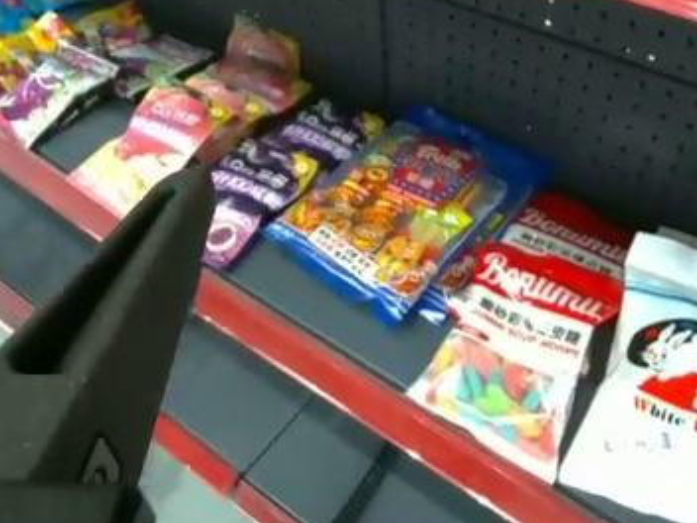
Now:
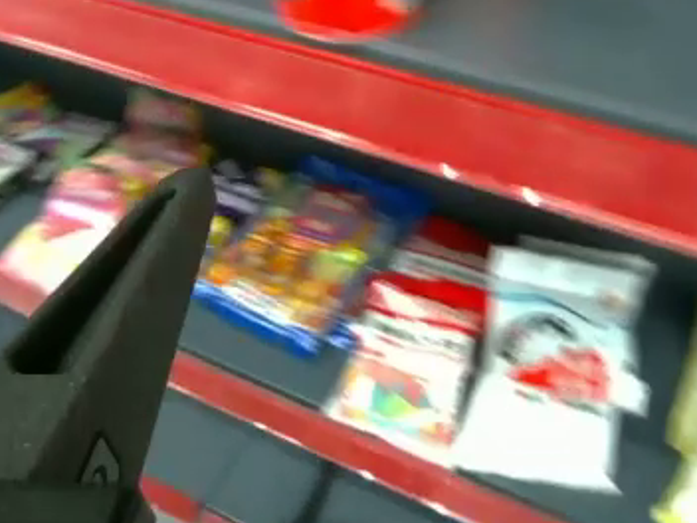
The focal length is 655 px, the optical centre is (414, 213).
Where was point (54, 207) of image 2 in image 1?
[137, 125]
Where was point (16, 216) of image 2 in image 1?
[98, 130]
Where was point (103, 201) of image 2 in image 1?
[190, 124]
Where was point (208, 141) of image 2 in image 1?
[306, 78]
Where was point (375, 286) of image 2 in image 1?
[484, 258]
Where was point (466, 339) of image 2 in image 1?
[587, 333]
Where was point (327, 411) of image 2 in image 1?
[411, 392]
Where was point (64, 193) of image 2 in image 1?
[149, 112]
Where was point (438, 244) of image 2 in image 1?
[560, 223]
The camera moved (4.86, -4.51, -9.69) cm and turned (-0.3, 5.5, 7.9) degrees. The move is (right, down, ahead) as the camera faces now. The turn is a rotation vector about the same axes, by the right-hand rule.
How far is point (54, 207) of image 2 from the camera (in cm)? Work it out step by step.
Match in image 1: (137, 125)
Lens distortion: small
Without the rotation = (137, 125) rotated by (0.3, -5.5, -7.9) degrees = (49, 162)
Parallax in y = 162 - 207 = -45 px
Pixels from centre = 162 - 213 = -51 px
Depth = (focal length × move down - pixels from centre × move ahead) / parallax = (655 × (-4.51) - (-51) × (-9.69)) / (-45) = (-2954.05 - 494.19) / (-45) = -3448.24 / (-45) = 76.6 cm
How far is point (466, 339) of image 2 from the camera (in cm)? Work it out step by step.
Match in image 1: (587, 333)
Lens distortion: small
Without the rotation = (587, 333) rotated by (0.3, -5.5, -7.9) degrees = (535, 307)
Parallax in x = 535 - 466 = 69 px
Pixels from centre = 535 - 414 = 121 px
Depth = (focal length × move right - pixels from centre × move ahead) / parallax = (655 × 4.86 - 121 × (-9.69)) / 69 = (3183.3 - (-1172.49)) / 69 = 4355.79 / 69 = 63.1 cm
